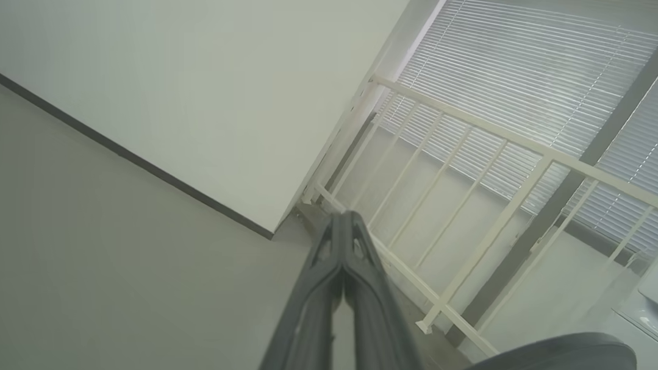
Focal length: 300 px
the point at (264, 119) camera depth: 1.3 m
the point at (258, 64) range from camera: 1.2 m
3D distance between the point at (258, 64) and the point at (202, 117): 0.3 m
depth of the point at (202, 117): 1.3 m
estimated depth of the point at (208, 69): 1.3 m
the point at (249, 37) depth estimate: 1.2 m
